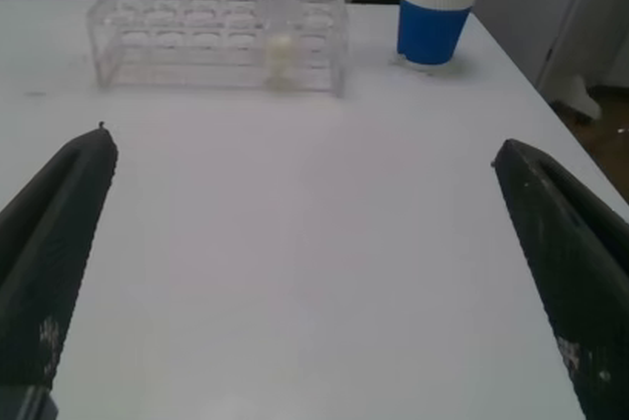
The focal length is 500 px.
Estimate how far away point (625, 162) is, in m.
1.550
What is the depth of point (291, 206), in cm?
36.4
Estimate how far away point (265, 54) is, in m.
0.471
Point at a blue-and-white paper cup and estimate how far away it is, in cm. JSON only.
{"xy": [437, 5], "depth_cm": 48.0}
